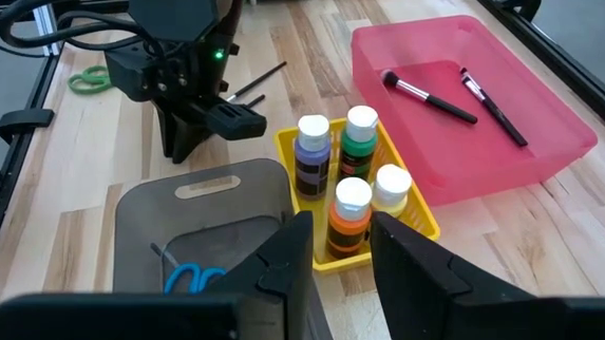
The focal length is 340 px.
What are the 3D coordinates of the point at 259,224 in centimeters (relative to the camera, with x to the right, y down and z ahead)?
(-4.4, 5.5, 35.3)

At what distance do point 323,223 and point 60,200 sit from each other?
0.926 ft

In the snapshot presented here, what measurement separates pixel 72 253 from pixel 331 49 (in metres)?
0.434

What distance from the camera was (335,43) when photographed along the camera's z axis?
1.802 feet

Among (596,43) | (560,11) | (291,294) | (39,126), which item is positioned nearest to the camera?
(291,294)

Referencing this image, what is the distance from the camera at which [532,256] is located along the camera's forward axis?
1.092ft

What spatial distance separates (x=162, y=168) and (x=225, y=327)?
394mm

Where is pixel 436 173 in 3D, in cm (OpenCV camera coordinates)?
(12.5, 0.3, 31.6)

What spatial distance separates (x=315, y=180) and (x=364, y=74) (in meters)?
0.183

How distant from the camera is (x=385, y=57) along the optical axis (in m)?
0.494

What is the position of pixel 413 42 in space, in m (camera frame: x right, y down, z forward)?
(0.160, -0.184, 0.488)

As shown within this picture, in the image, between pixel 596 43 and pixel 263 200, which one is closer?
pixel 263 200

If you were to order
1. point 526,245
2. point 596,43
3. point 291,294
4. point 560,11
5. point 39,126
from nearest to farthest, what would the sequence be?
point 291,294, point 526,245, point 39,126, point 596,43, point 560,11

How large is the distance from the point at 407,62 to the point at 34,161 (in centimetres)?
50.4

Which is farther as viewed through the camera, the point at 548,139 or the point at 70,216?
the point at 548,139

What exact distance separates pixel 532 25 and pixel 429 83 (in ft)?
0.787

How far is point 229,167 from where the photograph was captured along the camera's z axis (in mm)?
300

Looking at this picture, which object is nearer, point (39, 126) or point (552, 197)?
point (552, 197)

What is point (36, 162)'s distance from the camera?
1.321ft

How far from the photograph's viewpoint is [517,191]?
378mm

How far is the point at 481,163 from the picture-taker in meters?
0.402

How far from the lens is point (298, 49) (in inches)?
21.28

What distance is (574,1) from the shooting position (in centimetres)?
248.2
